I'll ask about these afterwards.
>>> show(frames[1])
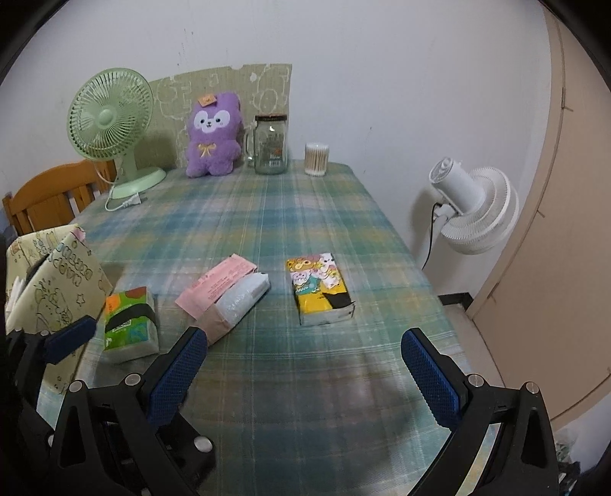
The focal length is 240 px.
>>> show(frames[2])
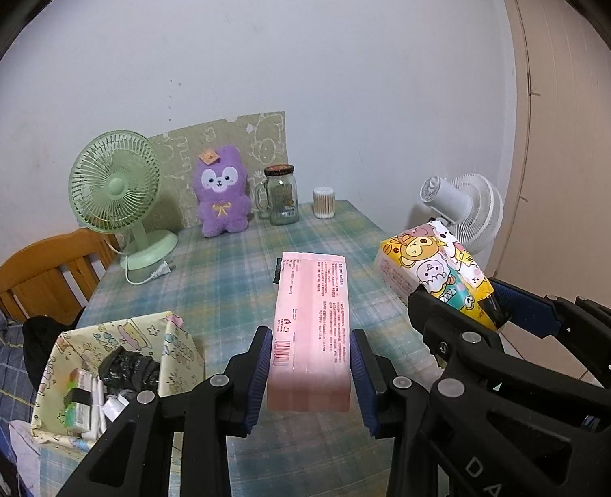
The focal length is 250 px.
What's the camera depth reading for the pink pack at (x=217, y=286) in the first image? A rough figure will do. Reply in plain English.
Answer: The scene depth at the pink pack at (x=217, y=286) in the first image is 23 cm.
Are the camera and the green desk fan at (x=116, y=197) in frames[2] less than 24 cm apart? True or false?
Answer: False.
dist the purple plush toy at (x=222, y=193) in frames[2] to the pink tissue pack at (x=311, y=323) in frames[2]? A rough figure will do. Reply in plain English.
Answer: The 3D distance between the purple plush toy at (x=222, y=193) in frames[2] and the pink tissue pack at (x=311, y=323) in frames[2] comes to 52 cm.
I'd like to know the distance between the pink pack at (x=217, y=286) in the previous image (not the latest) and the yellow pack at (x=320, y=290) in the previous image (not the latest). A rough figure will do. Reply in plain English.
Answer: The real-world distance between the pink pack at (x=217, y=286) in the previous image (not the latest) and the yellow pack at (x=320, y=290) in the previous image (not the latest) is approximately 11 cm.
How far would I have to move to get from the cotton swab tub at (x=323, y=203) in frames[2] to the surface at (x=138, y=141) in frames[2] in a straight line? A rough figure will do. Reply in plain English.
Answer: A straight line from the cotton swab tub at (x=323, y=203) in frames[2] to the surface at (x=138, y=141) in frames[2] would be 47 cm long.
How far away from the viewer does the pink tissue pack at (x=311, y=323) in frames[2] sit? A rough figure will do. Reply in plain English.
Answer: The distance from the camera to the pink tissue pack at (x=311, y=323) in frames[2] is 12 cm.
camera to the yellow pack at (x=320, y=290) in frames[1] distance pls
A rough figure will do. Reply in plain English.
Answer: Looking through the camera, the yellow pack at (x=320, y=290) in frames[1] is about 21 cm away.
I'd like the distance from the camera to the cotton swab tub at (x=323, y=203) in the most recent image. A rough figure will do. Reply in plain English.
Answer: In camera coordinates, the cotton swab tub at (x=323, y=203) in the most recent image has a depth of 63 cm.
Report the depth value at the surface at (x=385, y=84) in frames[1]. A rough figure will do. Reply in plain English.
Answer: The camera is separated from the surface at (x=385, y=84) in frames[1] by 48 cm.
